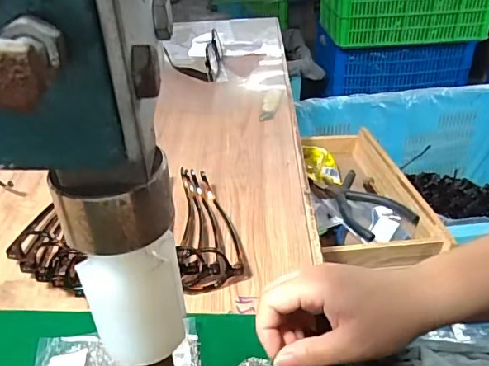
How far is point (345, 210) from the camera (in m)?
0.618
